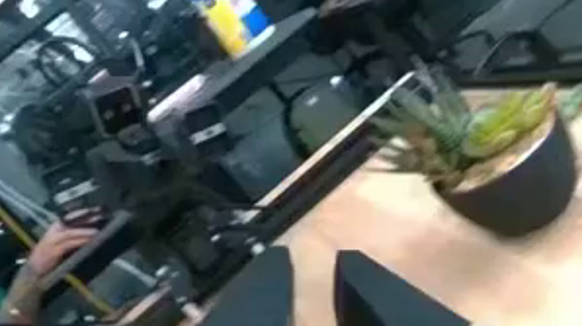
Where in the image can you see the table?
(446,299)

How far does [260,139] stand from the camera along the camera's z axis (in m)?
4.020

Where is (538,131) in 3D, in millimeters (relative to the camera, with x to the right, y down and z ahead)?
(161, -21, 421)

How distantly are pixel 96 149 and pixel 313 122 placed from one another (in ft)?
11.011

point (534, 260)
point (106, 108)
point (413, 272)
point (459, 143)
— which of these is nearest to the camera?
point (534, 260)

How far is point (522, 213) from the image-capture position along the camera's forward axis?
1.411ft

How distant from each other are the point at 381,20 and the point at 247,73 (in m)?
1.944

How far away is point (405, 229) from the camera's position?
57.7 cm

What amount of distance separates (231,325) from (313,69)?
12.812 feet

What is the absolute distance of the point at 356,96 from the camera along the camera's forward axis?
3928 mm

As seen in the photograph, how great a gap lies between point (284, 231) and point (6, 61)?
2.862 m

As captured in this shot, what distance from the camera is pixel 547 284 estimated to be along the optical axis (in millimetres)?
394

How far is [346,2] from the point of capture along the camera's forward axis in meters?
2.745

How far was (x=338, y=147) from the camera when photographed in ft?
2.804

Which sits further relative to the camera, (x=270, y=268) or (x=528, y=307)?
(x=528, y=307)

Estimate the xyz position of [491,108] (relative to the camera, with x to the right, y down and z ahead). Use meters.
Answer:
(0.140, -0.039, 0.453)

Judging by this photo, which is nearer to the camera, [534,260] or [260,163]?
[534,260]

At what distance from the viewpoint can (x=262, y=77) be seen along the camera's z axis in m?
1.291
